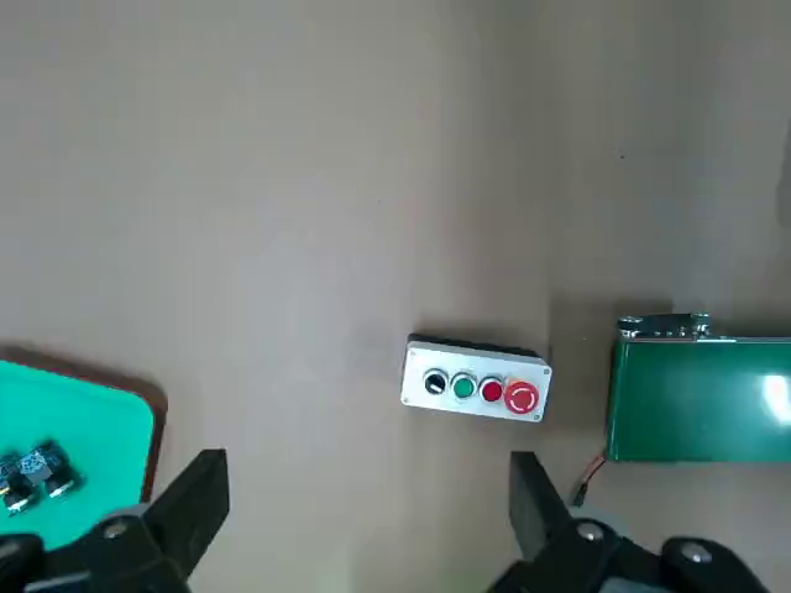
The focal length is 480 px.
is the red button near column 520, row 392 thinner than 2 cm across No
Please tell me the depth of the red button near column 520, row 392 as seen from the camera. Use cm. From the lens, the red button near column 520, row 392 is about 54.7 cm away.
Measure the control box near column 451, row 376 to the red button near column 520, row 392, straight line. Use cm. A string stretched from the control box near column 451, row 376 to the red button near column 520, row 392 would measure 8.1 cm.
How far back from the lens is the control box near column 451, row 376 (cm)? In camera coordinates, the control box near column 451, row 376 has a depth of 55.9 cm.
